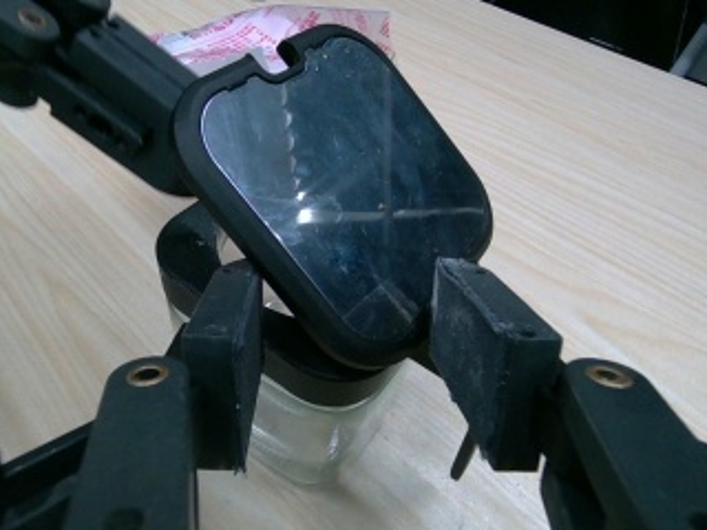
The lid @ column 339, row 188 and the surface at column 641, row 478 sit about 8.3 cm from each other.
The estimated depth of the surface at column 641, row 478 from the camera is 5.3 cm.
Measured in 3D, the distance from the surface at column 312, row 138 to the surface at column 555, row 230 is 21.6 cm.
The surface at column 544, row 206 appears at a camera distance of 30.4 cm.
